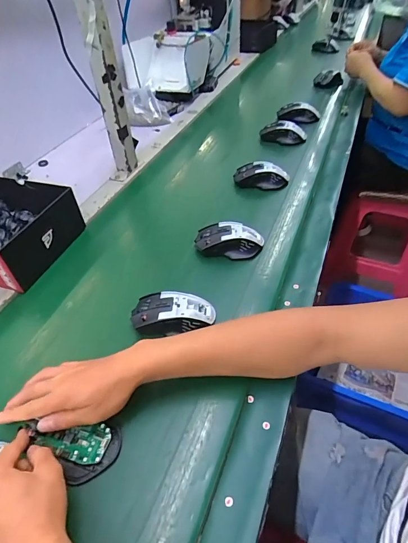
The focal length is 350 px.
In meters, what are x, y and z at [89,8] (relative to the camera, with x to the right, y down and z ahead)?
(-0.192, -0.444, 0.587)

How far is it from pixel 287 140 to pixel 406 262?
2.418 feet

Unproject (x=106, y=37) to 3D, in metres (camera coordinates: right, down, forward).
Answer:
(-0.178, -0.427, 0.636)

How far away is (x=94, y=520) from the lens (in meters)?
0.34

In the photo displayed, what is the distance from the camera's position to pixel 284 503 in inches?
21.28

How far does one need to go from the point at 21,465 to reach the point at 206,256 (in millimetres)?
379

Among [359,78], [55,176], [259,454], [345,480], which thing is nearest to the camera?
[259,454]

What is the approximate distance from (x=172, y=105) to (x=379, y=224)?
100.9cm

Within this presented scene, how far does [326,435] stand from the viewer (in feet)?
1.77

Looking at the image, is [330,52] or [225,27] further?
[330,52]

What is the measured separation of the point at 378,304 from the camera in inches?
14.99

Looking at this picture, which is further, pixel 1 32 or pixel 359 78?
pixel 359 78

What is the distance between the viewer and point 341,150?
0.83 metres

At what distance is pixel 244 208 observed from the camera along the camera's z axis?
0.73 meters

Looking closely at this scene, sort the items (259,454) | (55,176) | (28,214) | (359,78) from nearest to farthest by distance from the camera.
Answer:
(259,454)
(28,214)
(55,176)
(359,78)

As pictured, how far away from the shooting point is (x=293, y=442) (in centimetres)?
56.2

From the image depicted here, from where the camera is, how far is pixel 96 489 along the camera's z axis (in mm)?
358

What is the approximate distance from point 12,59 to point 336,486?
1031 mm

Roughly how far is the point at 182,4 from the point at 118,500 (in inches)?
58.72

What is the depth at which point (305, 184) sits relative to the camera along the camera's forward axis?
2.453 ft

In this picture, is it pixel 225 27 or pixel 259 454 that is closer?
pixel 259 454

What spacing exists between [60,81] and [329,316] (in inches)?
33.59

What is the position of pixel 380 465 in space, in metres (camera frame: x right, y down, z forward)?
(0.250, 0.274, 0.493)
